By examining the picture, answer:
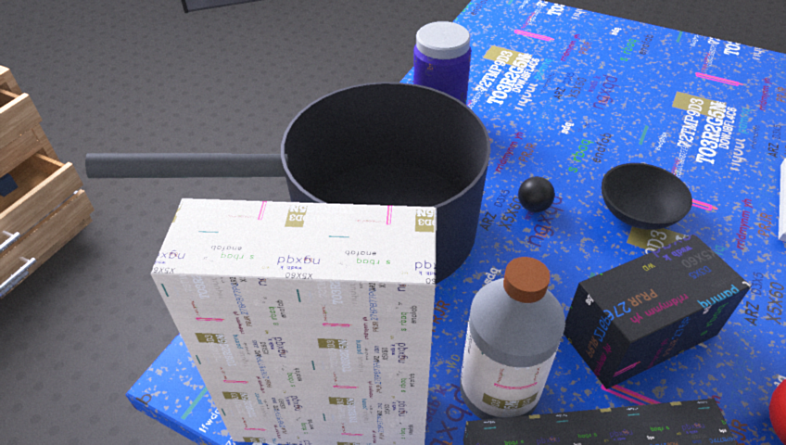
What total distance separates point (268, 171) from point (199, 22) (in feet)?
6.062

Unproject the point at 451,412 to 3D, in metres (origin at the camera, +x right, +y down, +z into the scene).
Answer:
(0.050, 0.161, 0.509)

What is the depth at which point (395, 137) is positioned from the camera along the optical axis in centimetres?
69.2

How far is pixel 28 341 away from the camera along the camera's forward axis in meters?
1.267

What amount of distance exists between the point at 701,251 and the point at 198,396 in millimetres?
457

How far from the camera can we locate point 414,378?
39.9 cm

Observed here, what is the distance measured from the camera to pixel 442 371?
1.758 feet

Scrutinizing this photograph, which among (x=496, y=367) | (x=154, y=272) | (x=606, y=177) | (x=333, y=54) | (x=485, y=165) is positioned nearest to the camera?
(x=154, y=272)

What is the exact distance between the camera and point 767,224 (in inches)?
25.67

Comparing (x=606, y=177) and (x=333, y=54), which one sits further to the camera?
(x=333, y=54)

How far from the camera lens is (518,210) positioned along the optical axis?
670 mm

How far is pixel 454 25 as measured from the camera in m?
0.705

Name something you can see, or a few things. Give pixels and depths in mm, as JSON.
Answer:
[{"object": "ball", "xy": [536, 194], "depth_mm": 640}, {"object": "bottle", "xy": [511, 342], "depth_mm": 418}]

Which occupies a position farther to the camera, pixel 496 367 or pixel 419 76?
pixel 419 76

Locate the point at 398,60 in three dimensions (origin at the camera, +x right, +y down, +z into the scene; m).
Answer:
(0.017, -0.536, 1.990)

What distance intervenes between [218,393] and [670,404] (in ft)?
1.140

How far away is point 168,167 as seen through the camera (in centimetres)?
53.3

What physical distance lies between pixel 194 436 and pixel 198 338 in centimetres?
17.4
